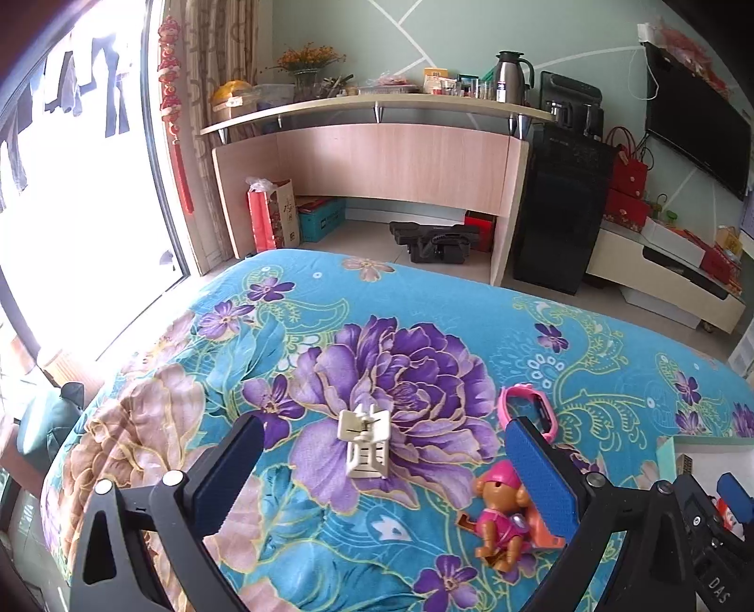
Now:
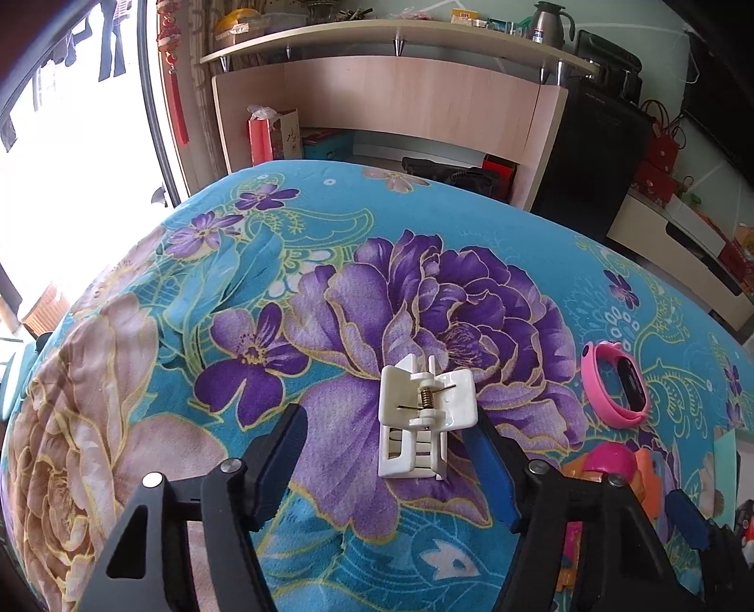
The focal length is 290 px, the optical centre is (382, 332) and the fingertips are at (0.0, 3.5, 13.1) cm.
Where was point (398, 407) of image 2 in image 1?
[348, 430]
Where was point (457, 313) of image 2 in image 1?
[403, 375]
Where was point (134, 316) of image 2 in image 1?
[183, 380]
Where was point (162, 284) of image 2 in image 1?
[201, 358]
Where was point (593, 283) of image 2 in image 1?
[520, 337]
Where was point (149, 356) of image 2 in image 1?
[198, 407]
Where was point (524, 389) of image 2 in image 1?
[447, 423]
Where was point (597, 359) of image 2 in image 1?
[508, 399]
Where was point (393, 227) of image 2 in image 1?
[363, 313]
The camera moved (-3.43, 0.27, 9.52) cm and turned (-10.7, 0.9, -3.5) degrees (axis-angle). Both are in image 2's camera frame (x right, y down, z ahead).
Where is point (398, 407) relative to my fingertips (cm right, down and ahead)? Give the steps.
Same point in image 1: (348, 430)
Lens distortion: too large to triangulate
Depth by eye ~ 9.8 cm
Right of the camera = (x - centre x) * depth / focal length = (398 - 382) * 9.8 / 290 = 0.5 cm
Down from the camera = (y - centre y) * depth / focal length = (407 - 332) * 9.8 / 290 = 2.5 cm
Offset = (right, down, depth) - fingertips = (0.5, 2.5, 9.8) - (0.0, 3.5, 13.1) = (0.5, -1.0, -3.3) cm
Would the fingertips close on that exact spot? maybe
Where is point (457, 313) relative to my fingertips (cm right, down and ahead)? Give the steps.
Same point in image 1: (403, 375)
Lens distortion: small
With the camera's turn undone = (403, 375) rotated by (10.7, -0.9, 3.5) degrees = (397, 322)
Shift in x = 397 - 457 = -60 px
Pixels from centre = 397 - 382 = 15 px
Depth = (focal length * move right - pixels from centre * move ahead) / shift = (290 * (-3.43) - 15 * 9.52) / (-60) = (-994.7 - 142.8) / (-60) = -1137.5 / (-60) = 19.0 cm
Right of the camera ~ 5.1 cm
Down from the camera ~ -1.3 cm
Offset = (right, down, depth) - fingertips = (5.1, -1.3, 19.0) - (0.0, 3.5, 13.1) = (5.1, -4.8, 5.9) cm
Would the fingertips close on that exact spot? no
